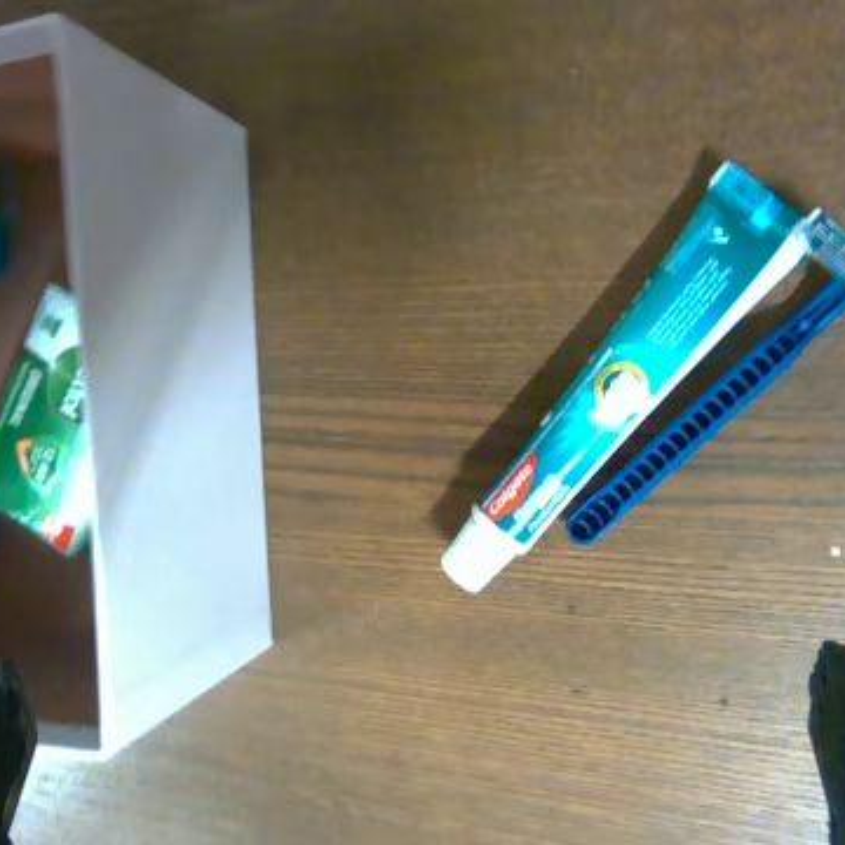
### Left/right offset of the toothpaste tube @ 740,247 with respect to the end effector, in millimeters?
Looks like 99 mm right.

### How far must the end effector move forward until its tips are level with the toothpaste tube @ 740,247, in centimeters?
Around 14.7 cm to go.

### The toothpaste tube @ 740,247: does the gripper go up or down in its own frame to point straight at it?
Go up.

